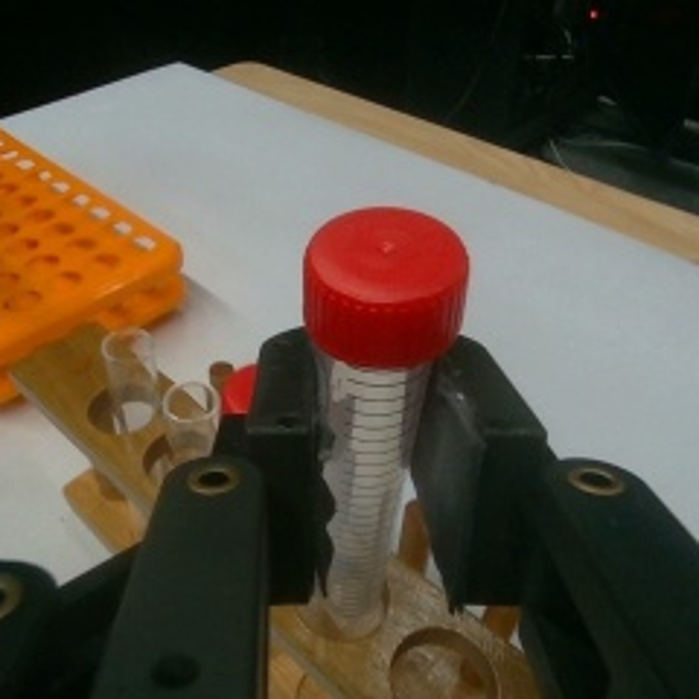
in this photo, which way does the red cap at pixel <385, 275> have to slide to end up at the orange rack at pixel <71, 263>: right or left?
Left.

Is the red cap at pixel <385, 275> over 30 mm wide? Write 1 for yes and 0 for no.
0

Quick one: is the orange rack at pixel <71, 263> farther from the lens than the red cap at pixel <385, 275>, or closer?
Farther.

